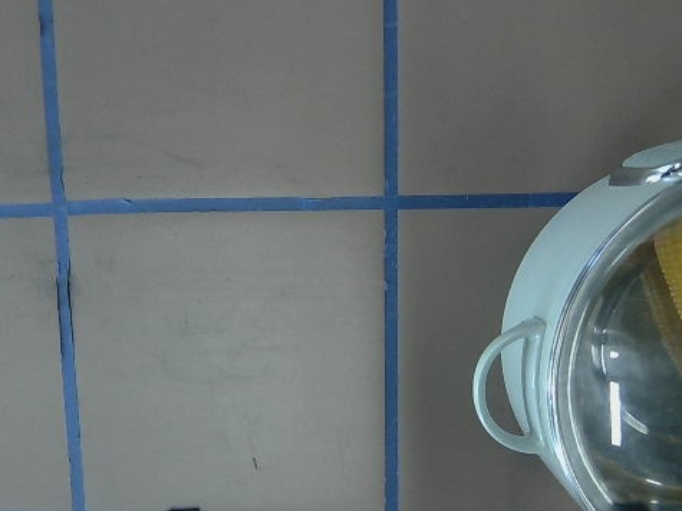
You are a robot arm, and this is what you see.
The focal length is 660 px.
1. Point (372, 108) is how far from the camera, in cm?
About 46.9cm.
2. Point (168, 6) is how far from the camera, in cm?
About 47.0cm.
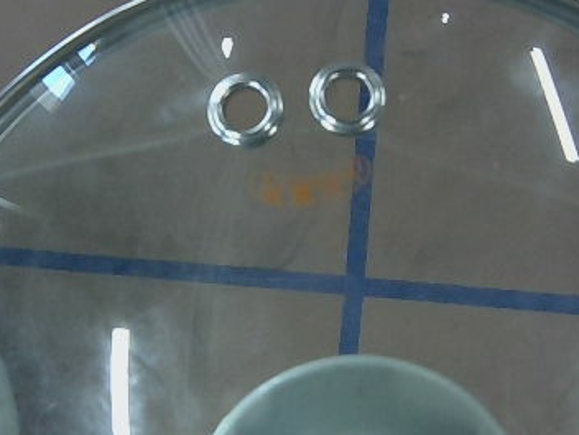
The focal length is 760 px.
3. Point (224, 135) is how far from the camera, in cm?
About 23.1cm.
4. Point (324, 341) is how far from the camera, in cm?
About 40.3cm.
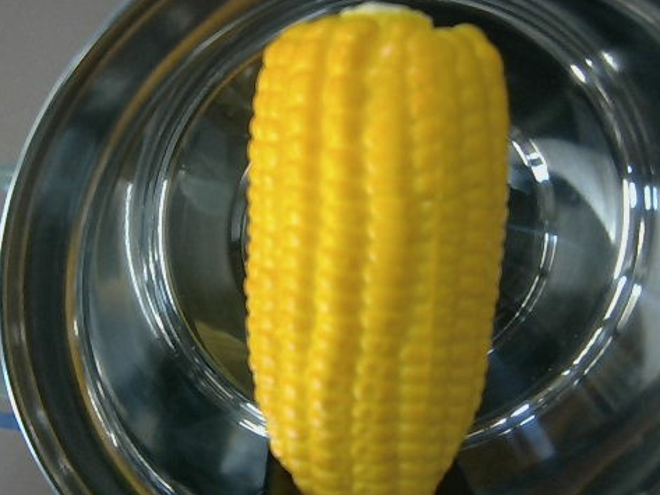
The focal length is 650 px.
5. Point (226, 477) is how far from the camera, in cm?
About 24.1cm.
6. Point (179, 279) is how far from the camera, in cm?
About 25.7cm.
